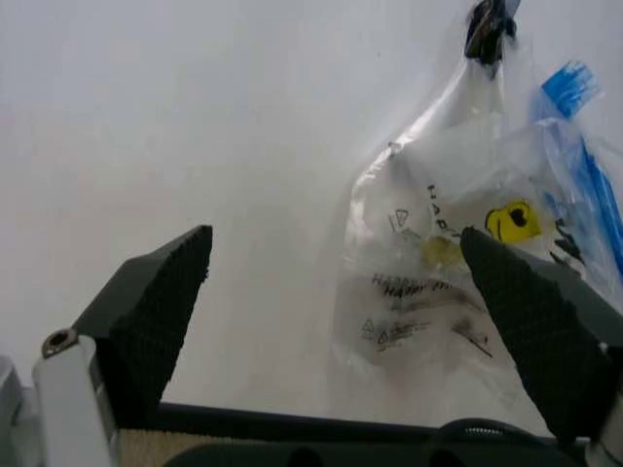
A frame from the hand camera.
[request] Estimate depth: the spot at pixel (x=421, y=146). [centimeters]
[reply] 43.2 centimeters
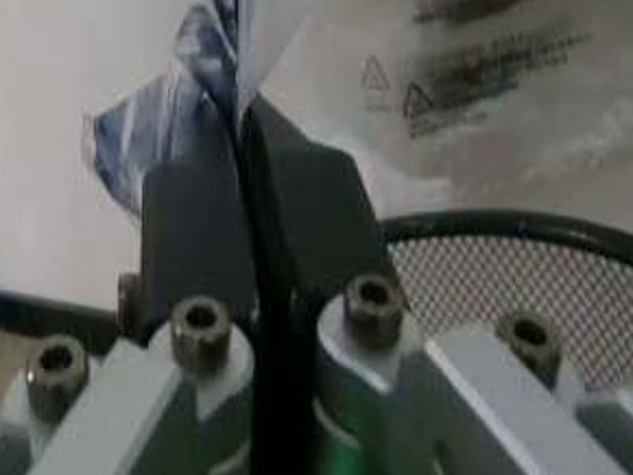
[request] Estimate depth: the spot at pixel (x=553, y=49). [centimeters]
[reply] 42.3 centimeters
